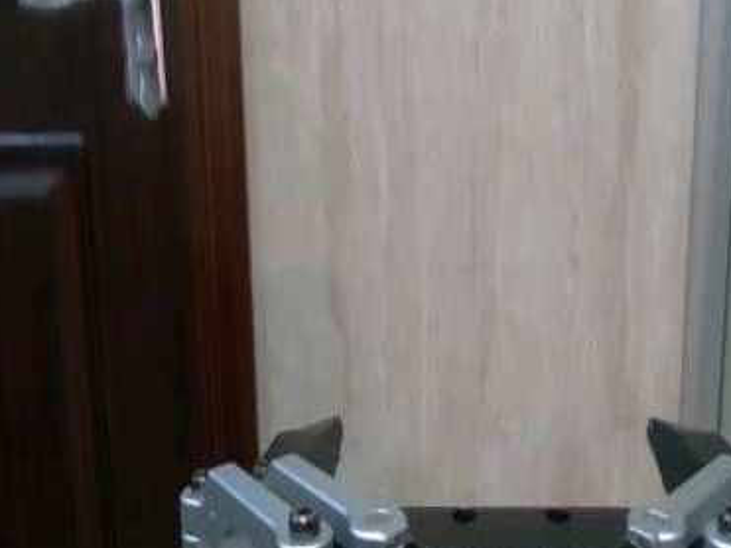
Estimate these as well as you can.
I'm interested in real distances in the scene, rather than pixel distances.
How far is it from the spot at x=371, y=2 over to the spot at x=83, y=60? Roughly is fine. Close to 34 cm.
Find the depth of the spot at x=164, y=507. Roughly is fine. Approximately 87 cm.
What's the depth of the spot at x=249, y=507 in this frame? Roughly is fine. Around 15 cm.
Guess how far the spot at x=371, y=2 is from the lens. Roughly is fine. It's 67 cm away.
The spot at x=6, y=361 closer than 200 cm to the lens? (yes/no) Yes.
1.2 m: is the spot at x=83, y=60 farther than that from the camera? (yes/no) No.
